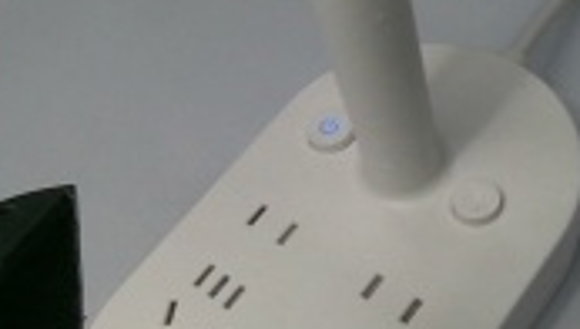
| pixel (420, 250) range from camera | 0.198 meters |
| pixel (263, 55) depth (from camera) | 0.304 meters |
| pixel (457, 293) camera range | 0.188 meters |
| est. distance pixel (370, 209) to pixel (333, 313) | 0.033 meters |
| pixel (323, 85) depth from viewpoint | 0.244 meters |
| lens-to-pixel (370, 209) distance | 0.210 meters |
